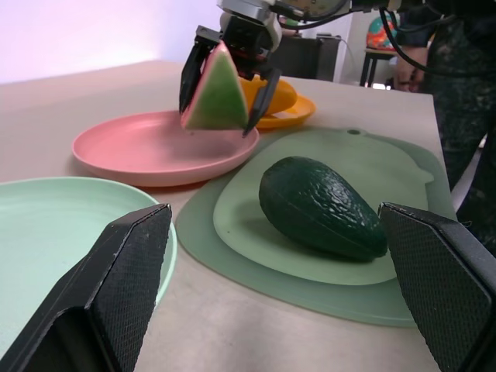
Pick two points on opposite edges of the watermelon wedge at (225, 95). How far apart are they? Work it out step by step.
Physical size ≈ 5.0 cm
Edges: (198, 83), (246, 104)
Apparent size = √((246 - 198)² + (104 - 83)²) = 52 px
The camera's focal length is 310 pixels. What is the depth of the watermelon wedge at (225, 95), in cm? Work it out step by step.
Depth = focal length × physical size / apparent size = 310 × 5.0 / 52 = 29.8 cm
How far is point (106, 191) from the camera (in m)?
0.239
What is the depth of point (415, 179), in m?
0.304
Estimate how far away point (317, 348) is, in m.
0.152
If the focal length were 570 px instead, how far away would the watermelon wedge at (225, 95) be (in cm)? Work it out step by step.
Depth = focal length × physical size / apparent size = 570 × 5.0 / 52 = 54.8 cm
